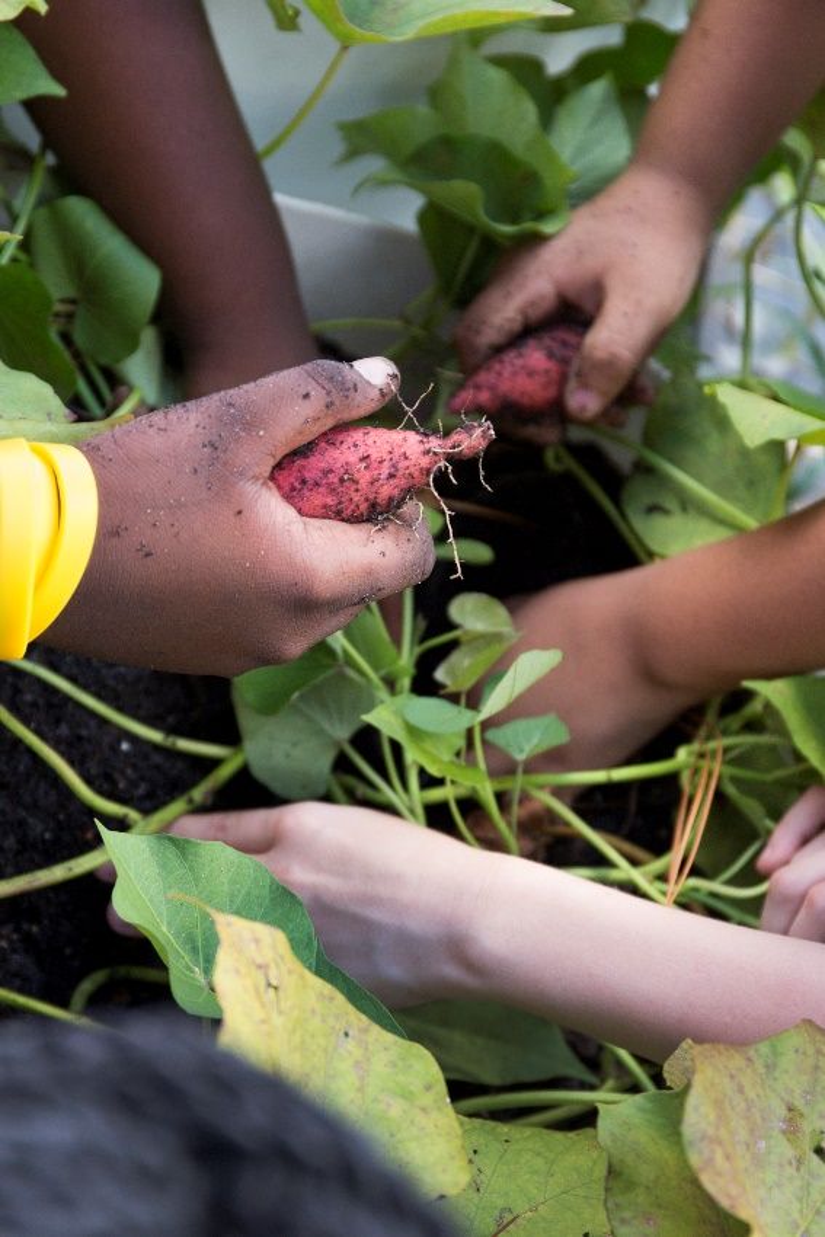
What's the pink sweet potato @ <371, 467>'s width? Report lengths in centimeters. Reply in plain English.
The span of the pink sweet potato @ <371, 467> from edge to edge is 3 centimetres.
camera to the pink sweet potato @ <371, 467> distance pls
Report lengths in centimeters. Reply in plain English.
Seen from the camera, the pink sweet potato @ <371, 467> lies at a depth of 63 centimetres.
